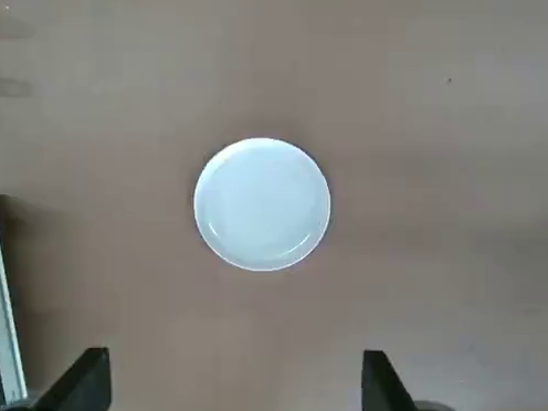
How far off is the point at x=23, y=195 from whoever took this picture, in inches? 24 inches
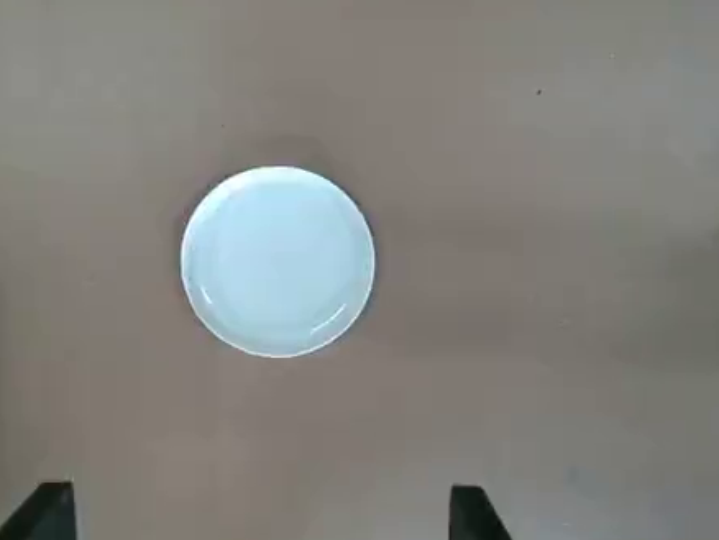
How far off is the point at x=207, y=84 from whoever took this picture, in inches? 23 inches
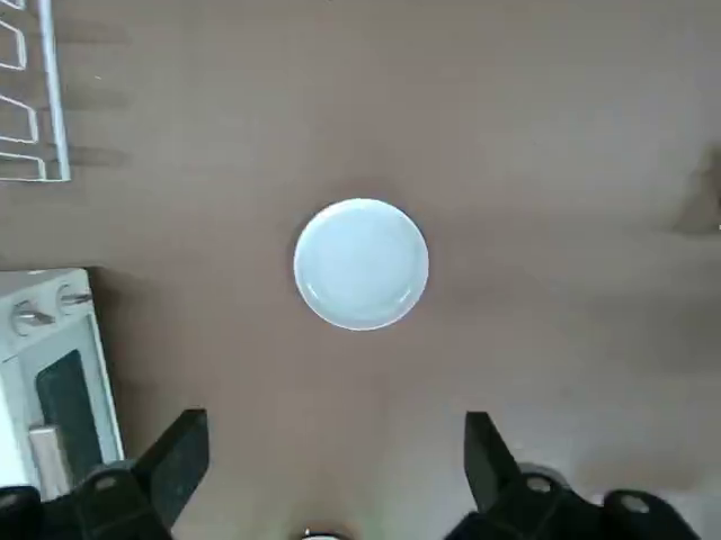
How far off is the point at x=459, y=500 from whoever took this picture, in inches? 28 inches
